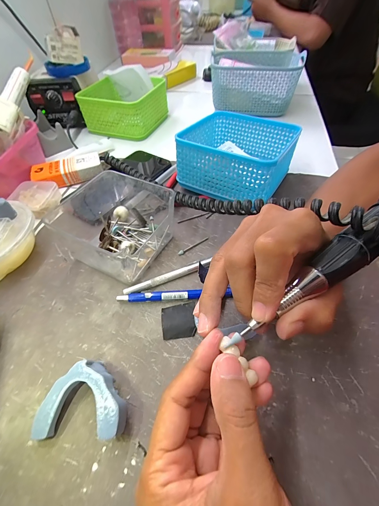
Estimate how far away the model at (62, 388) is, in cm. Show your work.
Edges: (34, 417), (127, 417)
Real span ≈ 6.8 cm
Apparent span = 127 - 34 = 93 px
Focal length ≈ 240 px
Depth = focal length · real span / apparent span = 240 · 6.8 / 93 = 17.5 cm
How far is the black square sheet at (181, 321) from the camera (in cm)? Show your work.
Edges: (178, 304), (178, 339)
Real span ≈ 3.2 cm
Apparent span = 339 - 304 = 35 px
Depth = focal length · real span / apparent span = 240 · 3.2 / 35 = 21.9 cm
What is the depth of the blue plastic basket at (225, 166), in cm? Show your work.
Edges: (175, 138), (299, 138)
Real span ≈ 16.9 cm
Apparent span = 299 - 175 = 124 px
Depth = focal length · real span / apparent span = 240 · 16.9 / 124 = 32.7 cm
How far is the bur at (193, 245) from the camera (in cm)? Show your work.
Edges: (177, 254), (208, 238)
Real span ≈ 4.0 cm
Apparent span = √((208 - 177)² + (254 - 238)²) = 35 px
Depth = focal length · real span / apparent span = 240 · 4.0 / 35 = 27.4 cm
